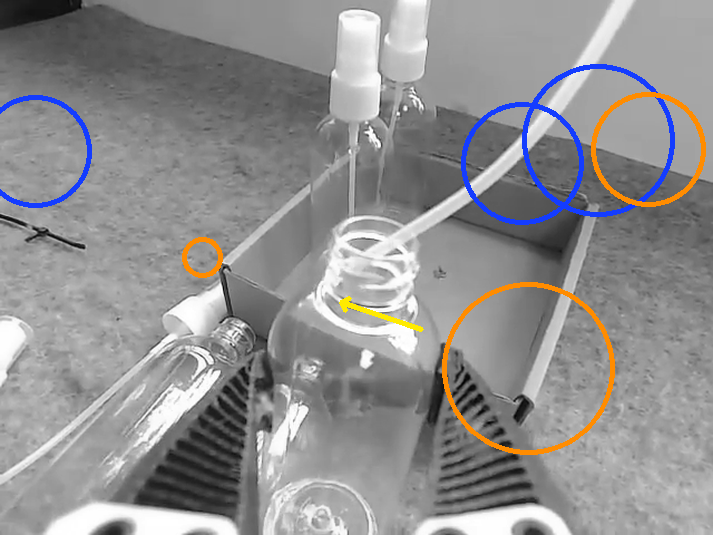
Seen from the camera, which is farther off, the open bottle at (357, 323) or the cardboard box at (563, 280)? cardboard box
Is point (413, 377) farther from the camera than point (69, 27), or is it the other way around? point (69, 27)
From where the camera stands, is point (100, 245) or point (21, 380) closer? point (21, 380)
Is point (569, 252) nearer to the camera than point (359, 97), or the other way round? point (359, 97)
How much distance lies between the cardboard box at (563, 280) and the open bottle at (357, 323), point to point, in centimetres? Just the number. 17.4
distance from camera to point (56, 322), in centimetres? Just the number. 26.2
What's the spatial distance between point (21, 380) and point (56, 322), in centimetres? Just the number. 3.6
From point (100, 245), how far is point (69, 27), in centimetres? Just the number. 43.0
